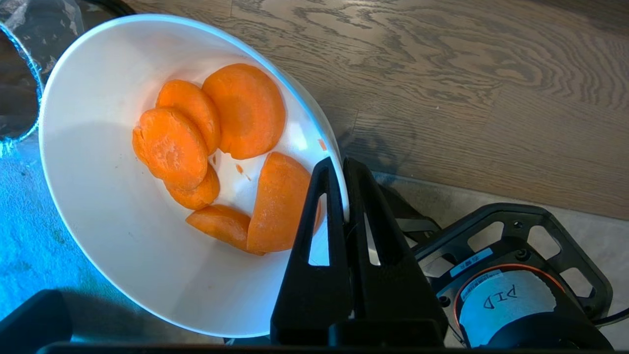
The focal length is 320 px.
Query: Less than 0.6 m between the lens and point x=533, y=102? (yes/no)
Result: no
Query: Okay, how far behind point x=163, y=310 does point x=609, y=194 sit (meters)?
Result: Depth difference is 0.705 m.
Query: how far away is point x=358, y=128 from the camera in this shot
(Unit: meters)
Result: Looks like 0.762 m.
Query: Not the pixel distance, the real one: how far is point x=533, y=102 from point x=609, y=194 (meters)?
Result: Estimated: 0.381 m.
Query: What's the depth to point x=94, y=160 (meters)?
Result: Its depth is about 0.137 m.
Query: how far is it point x=94, y=160 to point x=163, y=310
(Unit: meters)
Result: That's roughly 0.073 m.
Query: Where along the depth axis is point x=37, y=204, counting from the camera (meters)?
Result: That's 0.830 m.
Query: Is point x=292, y=210 at less than 0.3 m from the camera? (yes/no)
Result: yes
